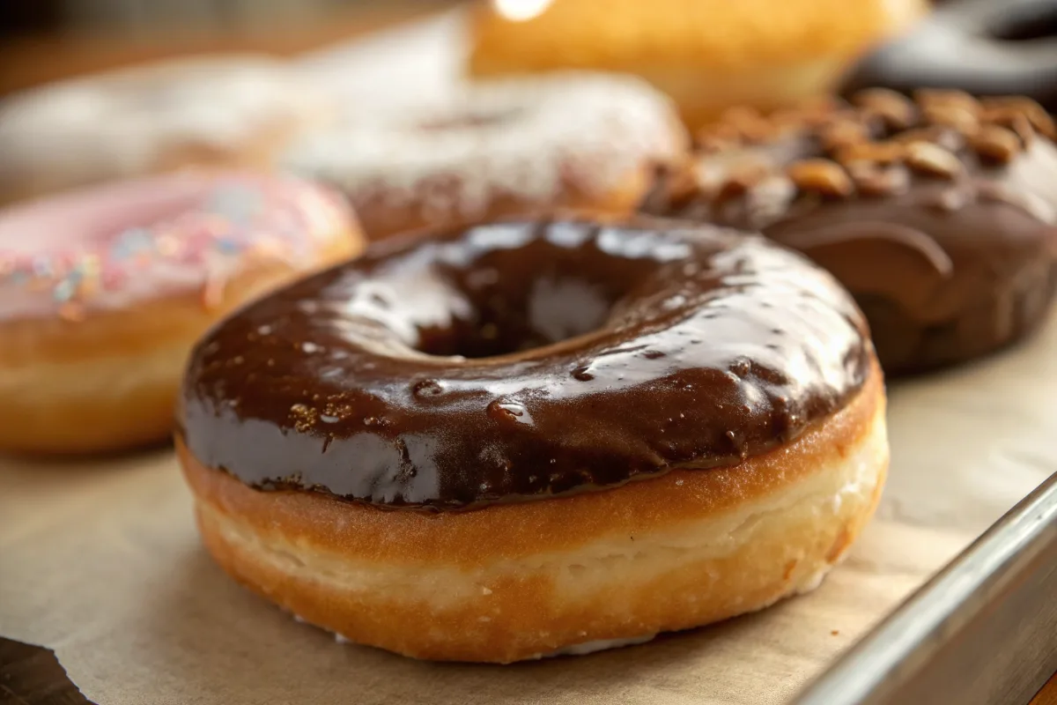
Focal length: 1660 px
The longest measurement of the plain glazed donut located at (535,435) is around 94 mm.
